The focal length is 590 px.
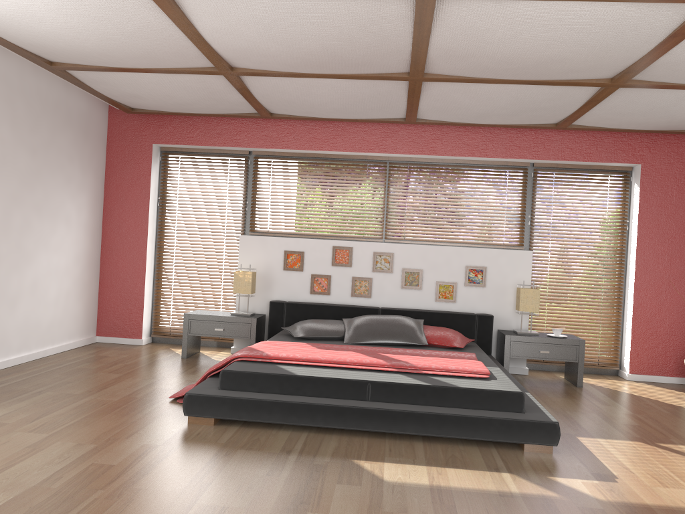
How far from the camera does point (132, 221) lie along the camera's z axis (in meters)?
6.20

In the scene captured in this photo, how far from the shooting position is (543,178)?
6072mm

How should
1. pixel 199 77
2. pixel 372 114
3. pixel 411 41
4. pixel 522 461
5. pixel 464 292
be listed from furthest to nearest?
pixel 464 292 > pixel 372 114 > pixel 199 77 > pixel 411 41 > pixel 522 461

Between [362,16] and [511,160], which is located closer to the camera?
[362,16]

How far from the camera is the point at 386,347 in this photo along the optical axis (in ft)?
16.3

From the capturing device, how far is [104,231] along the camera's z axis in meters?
6.22

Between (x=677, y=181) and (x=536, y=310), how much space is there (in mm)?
1915

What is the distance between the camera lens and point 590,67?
3796mm

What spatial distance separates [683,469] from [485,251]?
2.87 m

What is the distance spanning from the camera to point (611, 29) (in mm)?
3170

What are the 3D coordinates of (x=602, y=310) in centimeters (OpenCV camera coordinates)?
(262, 54, 598)

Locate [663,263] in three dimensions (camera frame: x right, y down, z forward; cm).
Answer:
(311, 6, 574)

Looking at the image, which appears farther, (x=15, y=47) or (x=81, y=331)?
(x=81, y=331)

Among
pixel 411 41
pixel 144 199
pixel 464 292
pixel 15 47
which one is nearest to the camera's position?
pixel 411 41

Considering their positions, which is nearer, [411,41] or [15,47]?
[411,41]

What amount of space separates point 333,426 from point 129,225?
12.3 ft

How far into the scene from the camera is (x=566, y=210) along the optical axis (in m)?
5.98

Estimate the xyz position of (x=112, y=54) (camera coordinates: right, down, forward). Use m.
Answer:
(-1.56, -1.37, 4.02)

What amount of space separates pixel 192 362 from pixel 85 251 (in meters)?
1.64

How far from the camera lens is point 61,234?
5480 millimetres

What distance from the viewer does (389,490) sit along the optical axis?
2710 mm

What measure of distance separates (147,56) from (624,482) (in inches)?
152

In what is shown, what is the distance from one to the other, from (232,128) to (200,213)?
98 cm
